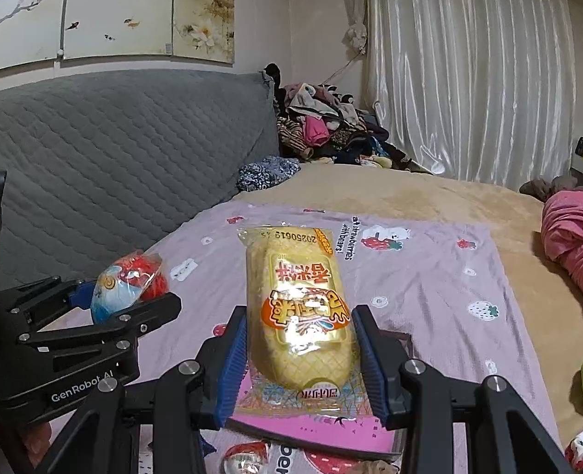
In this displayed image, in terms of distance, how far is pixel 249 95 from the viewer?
1.460 m

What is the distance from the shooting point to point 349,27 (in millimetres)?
2082

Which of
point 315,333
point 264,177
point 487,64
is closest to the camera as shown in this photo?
point 315,333

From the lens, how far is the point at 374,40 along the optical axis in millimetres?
1971

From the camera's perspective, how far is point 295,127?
177.4 centimetres

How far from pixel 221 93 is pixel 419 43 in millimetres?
1807

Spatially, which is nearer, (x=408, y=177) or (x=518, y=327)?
(x=518, y=327)

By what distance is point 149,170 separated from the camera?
856 mm

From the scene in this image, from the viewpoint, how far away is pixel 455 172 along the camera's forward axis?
7.139 ft

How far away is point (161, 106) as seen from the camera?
2.912 ft

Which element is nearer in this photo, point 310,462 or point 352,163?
point 310,462

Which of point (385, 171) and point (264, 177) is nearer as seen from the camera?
point (264, 177)

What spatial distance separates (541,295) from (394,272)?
422mm

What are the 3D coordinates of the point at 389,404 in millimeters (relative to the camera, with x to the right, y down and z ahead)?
(25, 43, 61)

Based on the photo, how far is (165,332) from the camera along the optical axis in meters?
0.502

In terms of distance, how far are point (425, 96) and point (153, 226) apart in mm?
2290

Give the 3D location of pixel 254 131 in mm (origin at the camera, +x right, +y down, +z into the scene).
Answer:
(-205, -577, 1477)

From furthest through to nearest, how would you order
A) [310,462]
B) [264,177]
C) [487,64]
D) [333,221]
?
[487,64], [264,177], [333,221], [310,462]

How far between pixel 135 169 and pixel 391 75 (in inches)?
87.40

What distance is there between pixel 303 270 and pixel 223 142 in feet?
4.089

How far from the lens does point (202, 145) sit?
110.7 centimetres

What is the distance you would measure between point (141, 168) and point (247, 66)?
1.337 meters

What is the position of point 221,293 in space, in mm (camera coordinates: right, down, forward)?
(-157, 126, 610)
